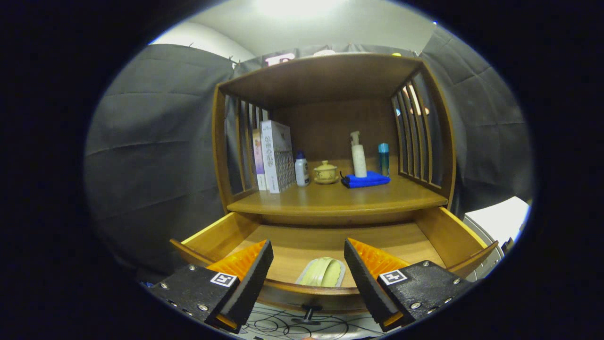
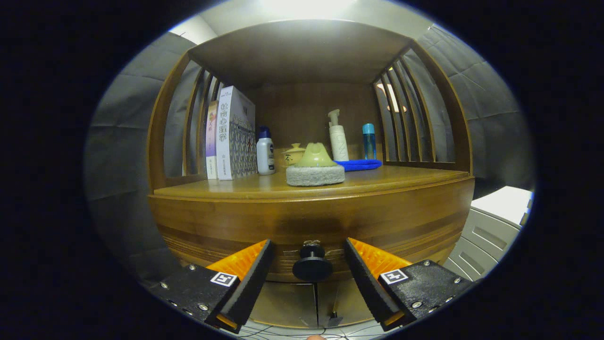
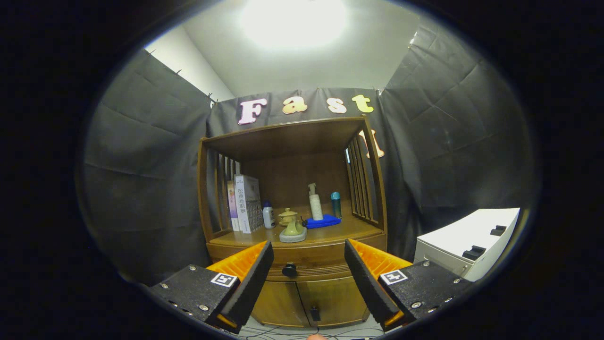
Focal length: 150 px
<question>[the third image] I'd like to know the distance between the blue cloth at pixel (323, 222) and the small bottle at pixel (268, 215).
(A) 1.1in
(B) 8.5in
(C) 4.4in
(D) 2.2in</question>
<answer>(B) 8.5in</answer>
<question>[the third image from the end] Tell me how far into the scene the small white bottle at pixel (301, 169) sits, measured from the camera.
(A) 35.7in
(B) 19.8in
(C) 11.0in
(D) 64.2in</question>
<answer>(B) 19.8in</answer>
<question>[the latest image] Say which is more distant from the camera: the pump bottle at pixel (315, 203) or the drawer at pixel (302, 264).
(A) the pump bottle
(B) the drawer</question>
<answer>(A) the pump bottle</answer>
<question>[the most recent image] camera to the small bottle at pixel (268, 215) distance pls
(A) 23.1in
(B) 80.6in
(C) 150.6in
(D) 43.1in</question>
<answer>(A) 23.1in</answer>
